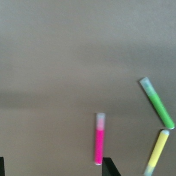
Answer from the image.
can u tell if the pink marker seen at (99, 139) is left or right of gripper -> right
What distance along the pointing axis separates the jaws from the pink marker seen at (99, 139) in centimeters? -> 19.8 cm
